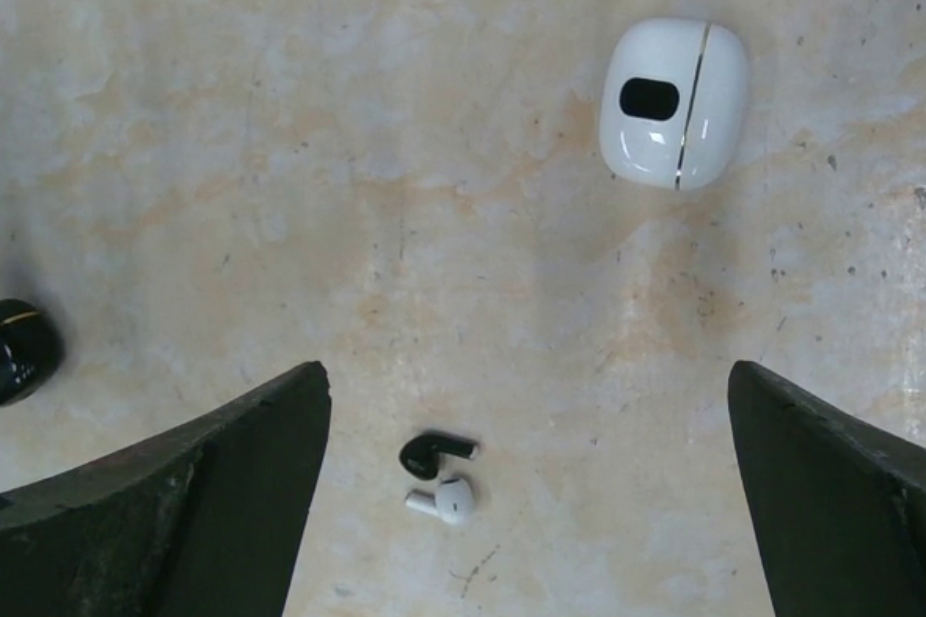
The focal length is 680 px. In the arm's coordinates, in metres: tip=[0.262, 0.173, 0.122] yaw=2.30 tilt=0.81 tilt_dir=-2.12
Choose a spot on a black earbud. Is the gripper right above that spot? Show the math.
Black earbud: pixel (432, 445)
Going straight down, the gripper lands at: (616, 307)
Offset right in the image ≈ -0.074 m
Offset up in the image ≈ -0.060 m
Image right, in the arm's axes = (cos(yaw), sin(yaw)) = (cos(2.30), sin(2.30)) = (-0.666, 0.746)
Image up, in the arm's axes = (-sin(yaw), cos(yaw)) = (-0.746, -0.666)
Move = offset right × image right + offset up × image up = -0.074 × (-0.666, 0.746) + (-0.060) × (-0.746, -0.666) = (0.094, -0.015) m
New position = tip + move = (0.262, 0.173) + (0.094, -0.015) = (0.356, 0.158) m
Distance to move = √(0.094² + (-0.015)²) = 0.095 m
Lined up (within 0.02 m)? 0.095 ≥ 0.02, so no
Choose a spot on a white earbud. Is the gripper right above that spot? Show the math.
White earbud: pixel (446, 504)
Going straight down, the gripper lands at: (616, 307)
Offset right in the image ≈ -0.065 m
Offset up in the image ≈ -0.082 m
Image right, in the arm's axes = (cos(yaw), sin(yaw)) = (cos(2.30), sin(2.30)) = (-0.666, 0.746)
Image up, in the arm's axes = (-sin(yaw), cos(yaw)) = (-0.746, -0.666)
Move = offset right × image right + offset up × image up = -0.065 × (-0.666, 0.746) + (-0.082) × (-0.746, -0.666) = (0.104, 0.006) m
New position = tip + move = (0.262, 0.173) + (0.104, 0.006) = (0.366, 0.179) m
Distance to move = √(0.104² + 0.006²) = 0.104 m
Lined up (within 0.02 m)? 0.104 ≥ 0.02, so no
